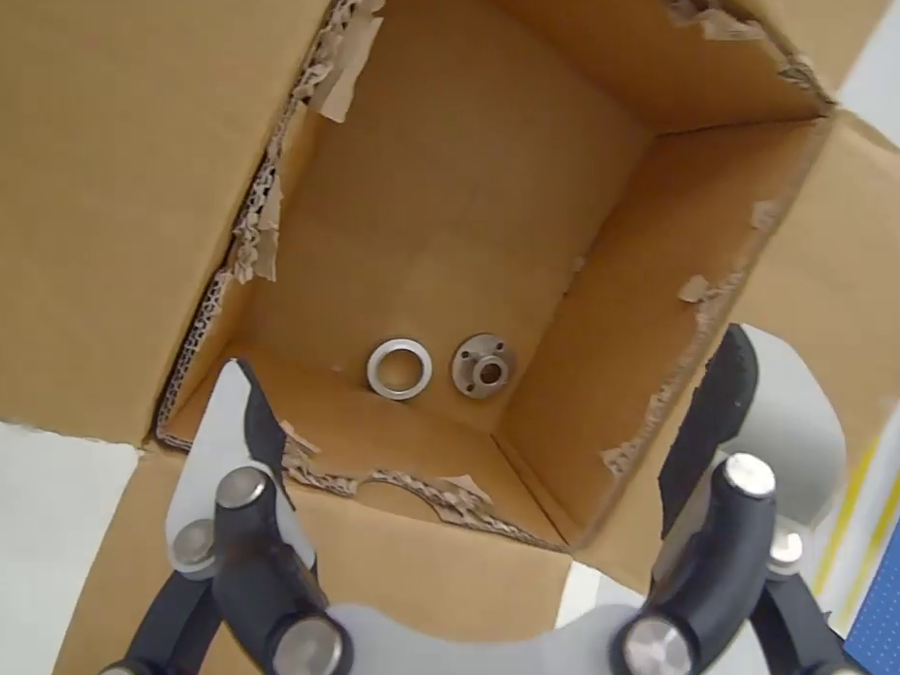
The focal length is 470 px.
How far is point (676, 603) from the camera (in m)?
0.061
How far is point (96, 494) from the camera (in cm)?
33.0
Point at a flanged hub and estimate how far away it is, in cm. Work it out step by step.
Position in the image: (485, 367)
Opposite edges: (481, 334), (481, 398)
Size in pixels = 398 - 334 = 64 px
Real size ≈ 5.2 cm
Depth = focal length × real size / size in pixels = 470 × 5.2 / 64 = 38.2 cm
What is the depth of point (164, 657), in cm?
6.8
